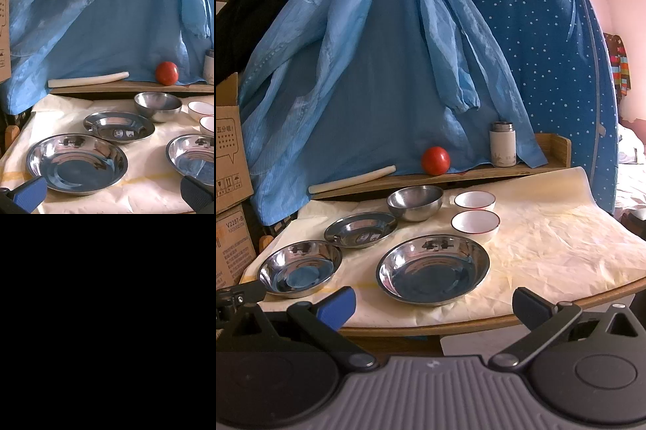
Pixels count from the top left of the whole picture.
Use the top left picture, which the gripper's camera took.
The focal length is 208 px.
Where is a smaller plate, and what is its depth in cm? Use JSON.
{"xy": [118, 126], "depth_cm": 52.0}
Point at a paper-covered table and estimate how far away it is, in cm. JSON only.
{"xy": [139, 200], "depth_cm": 29.4}
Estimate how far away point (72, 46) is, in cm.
53.0
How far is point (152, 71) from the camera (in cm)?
62.3
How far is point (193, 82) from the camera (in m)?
0.618
